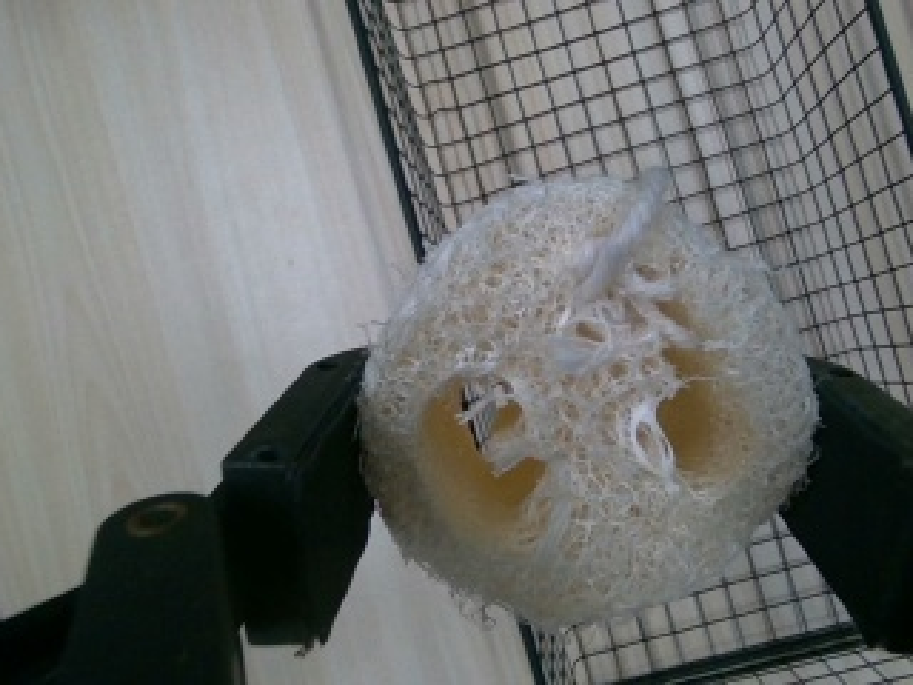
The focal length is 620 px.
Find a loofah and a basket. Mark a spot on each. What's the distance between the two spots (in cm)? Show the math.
Loofah: at (586, 401), depth ≈ 7.3 cm
Basket: at (737, 92), depth ≈ 25.3 cm
Difference across the image ≈ 13.9 cm
Depth difference = 25.3 - 7.3 = 18.0 cm
Total distance = sqrt(difference across the image^2 + depth difference^2) = sqrt(13.9^2 + 18.0^2) = 22.7 cm
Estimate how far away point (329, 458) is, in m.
0.075
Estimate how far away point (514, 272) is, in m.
0.073
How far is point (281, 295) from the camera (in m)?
0.267
